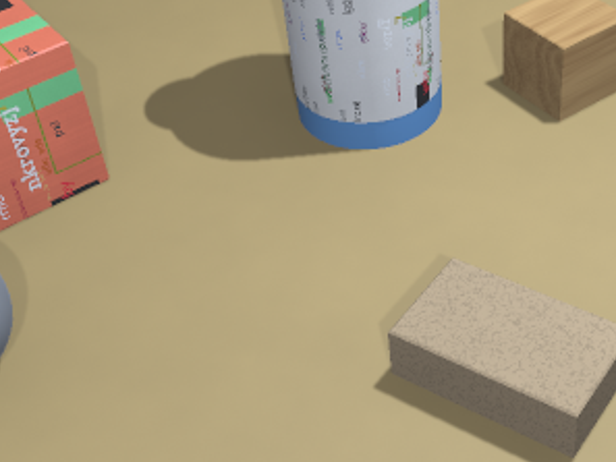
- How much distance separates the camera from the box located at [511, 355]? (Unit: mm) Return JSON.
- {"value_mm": 368}
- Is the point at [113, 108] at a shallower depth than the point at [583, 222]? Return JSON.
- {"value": false}
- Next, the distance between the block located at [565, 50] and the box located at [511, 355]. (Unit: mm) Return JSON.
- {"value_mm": 165}
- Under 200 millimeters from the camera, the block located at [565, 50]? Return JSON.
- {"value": false}
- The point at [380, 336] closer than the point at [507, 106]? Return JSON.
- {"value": true}
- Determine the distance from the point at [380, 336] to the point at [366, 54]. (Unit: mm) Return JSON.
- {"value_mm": 125}
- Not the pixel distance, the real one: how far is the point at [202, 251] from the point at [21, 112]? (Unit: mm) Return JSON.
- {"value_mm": 91}
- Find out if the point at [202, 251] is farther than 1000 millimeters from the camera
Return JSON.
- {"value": false}
